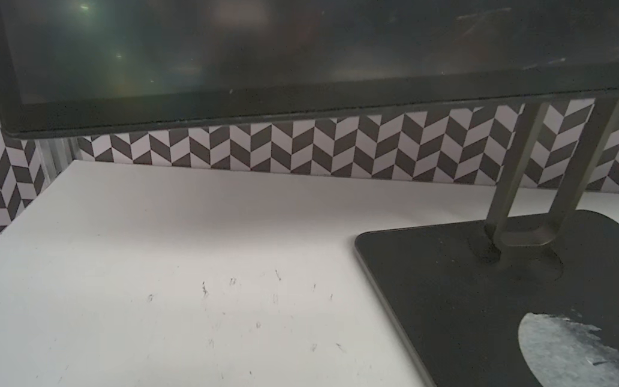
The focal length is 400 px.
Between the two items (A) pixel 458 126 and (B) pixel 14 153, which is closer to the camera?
(B) pixel 14 153

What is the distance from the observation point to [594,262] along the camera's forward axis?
0.369 m

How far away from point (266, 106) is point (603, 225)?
411 millimetres

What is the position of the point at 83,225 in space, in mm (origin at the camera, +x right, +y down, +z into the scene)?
(-213, 30, 352)

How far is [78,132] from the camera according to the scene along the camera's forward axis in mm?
110

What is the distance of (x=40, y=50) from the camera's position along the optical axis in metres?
0.102

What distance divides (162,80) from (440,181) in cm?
43.0

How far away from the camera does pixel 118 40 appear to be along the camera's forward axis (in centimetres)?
10.6

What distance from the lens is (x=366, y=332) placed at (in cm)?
28.9

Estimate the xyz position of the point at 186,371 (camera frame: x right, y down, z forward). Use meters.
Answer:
(-0.077, 0.104, 0.245)

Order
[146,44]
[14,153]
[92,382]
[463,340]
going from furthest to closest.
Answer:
[14,153]
[463,340]
[92,382]
[146,44]

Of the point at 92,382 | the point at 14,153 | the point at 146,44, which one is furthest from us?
the point at 14,153

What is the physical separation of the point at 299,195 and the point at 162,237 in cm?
14.9

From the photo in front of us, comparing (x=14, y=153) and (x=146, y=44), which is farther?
(x=14, y=153)

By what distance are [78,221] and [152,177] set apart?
0.094m

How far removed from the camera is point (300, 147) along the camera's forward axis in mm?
465

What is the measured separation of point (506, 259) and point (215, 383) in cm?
25.0

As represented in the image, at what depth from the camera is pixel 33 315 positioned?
266 millimetres

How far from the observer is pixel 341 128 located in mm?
461

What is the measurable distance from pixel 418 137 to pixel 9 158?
439mm

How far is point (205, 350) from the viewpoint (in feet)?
0.851

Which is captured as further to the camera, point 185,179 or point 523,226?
point 185,179

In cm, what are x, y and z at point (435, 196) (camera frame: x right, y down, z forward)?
(12.8, 0.2, 45.1)
